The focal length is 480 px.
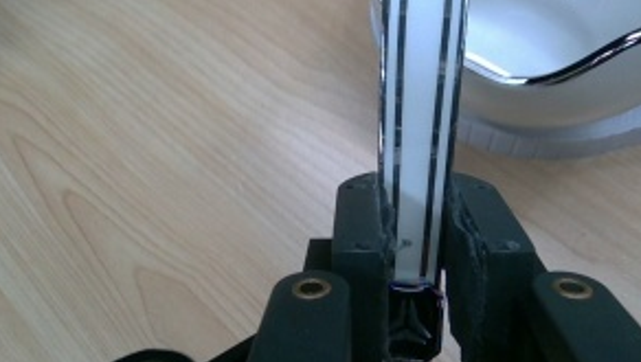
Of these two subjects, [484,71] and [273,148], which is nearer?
[484,71]

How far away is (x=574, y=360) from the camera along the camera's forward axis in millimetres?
54

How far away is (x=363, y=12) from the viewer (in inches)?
10.34

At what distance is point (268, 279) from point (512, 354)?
0.14m

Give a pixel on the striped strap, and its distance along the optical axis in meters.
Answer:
(422,112), 0.087 meters

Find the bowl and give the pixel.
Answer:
(613, 25)

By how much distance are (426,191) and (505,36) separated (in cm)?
15.7

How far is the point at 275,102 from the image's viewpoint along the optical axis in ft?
0.81

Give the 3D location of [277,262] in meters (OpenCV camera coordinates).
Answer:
(-0.018, 0.035, 0.209)

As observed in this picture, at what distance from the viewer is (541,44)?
0.689 feet

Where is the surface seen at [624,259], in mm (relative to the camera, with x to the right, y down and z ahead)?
(123, 32, 180)

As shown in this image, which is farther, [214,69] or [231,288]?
[214,69]

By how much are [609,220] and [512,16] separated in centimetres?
10.2

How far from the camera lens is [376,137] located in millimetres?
226

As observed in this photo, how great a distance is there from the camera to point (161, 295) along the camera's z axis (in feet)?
0.70

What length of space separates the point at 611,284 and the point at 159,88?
0.24 metres

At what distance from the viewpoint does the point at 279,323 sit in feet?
0.21

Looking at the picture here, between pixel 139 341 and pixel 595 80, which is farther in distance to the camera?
pixel 139 341

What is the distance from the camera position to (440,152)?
3.47 inches
